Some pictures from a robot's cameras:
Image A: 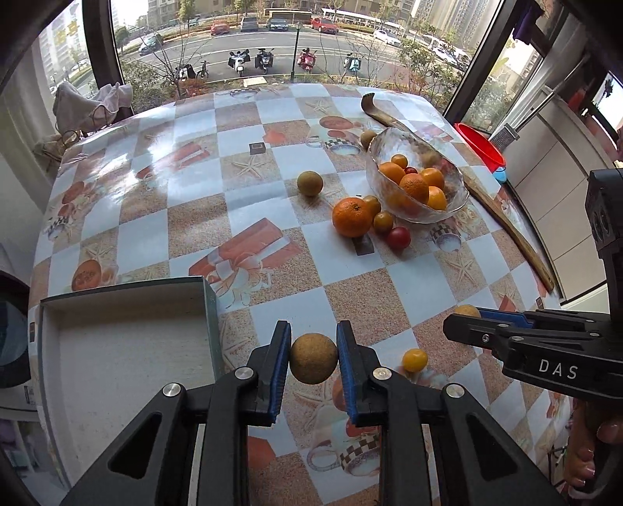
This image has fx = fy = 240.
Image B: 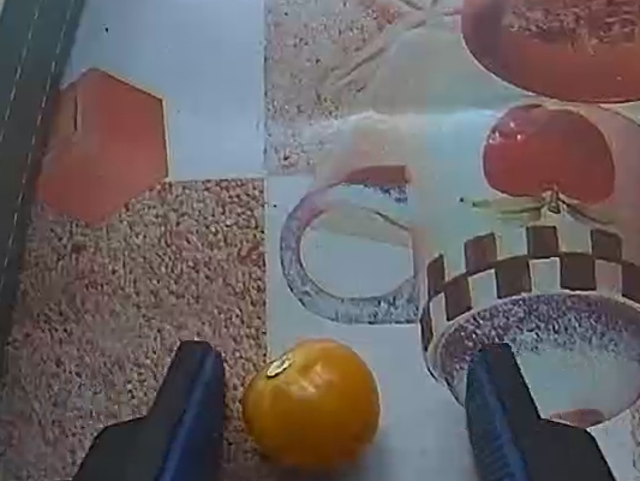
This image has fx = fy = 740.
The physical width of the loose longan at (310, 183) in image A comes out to 0.028m.
